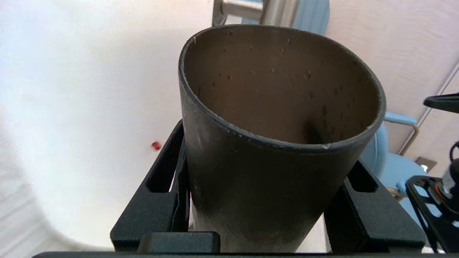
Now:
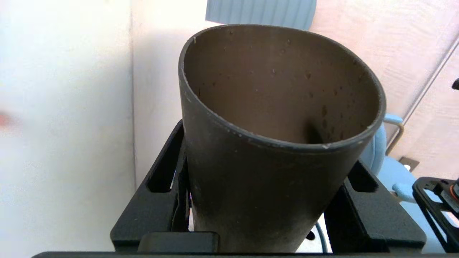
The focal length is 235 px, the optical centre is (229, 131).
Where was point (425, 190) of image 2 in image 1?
[416, 187]
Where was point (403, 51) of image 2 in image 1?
[417, 55]
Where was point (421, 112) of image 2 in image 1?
[437, 114]
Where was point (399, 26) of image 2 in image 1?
[412, 32]
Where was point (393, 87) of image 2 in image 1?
[407, 89]
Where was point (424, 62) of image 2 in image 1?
[439, 65]
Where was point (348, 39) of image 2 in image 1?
[361, 45]
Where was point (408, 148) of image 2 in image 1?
[426, 149]
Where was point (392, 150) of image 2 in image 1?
[407, 150]
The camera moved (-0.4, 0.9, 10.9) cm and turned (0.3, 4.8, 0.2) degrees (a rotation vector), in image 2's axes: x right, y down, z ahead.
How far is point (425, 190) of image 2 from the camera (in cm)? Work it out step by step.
Match in image 1: (416, 187)
Lens distortion: small
Without the rotation = (416, 187) rotated by (-0.3, -4.8, -0.2) degrees = (386, 184)
Disparity in x = 386 − 425 = -39 px
Pixels from centre = 386 − 229 = 157 px
Depth = (focal length × move right − pixels from centre × move ahead) ÷ disparity = (235 × (-0.4) − 157 × 10.9) ÷ (-39) = (-94 − 1711.3) ÷ (-39) = -1805.3 ÷ (-39) = 46.3 cm
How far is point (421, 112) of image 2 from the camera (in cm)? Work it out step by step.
Match in image 1: (437, 114)
Lens distortion: small
Without the rotation = (437, 114) rotated by (-0.3, -4.8, -0.2) degrees = (404, 116)
Disparity in x = 404 − 421 = -17 px
Pixels from centre = 404 − 229 = 175 px
Depth = (focal length × move right − pixels from centre × move ahead) ÷ disparity = (235 × (-0.4) − 175 × 10.9) ÷ (-17) = (-94 − 1907.5) ÷ (-17) = -2001.5 ÷ (-17) = 117.7 cm
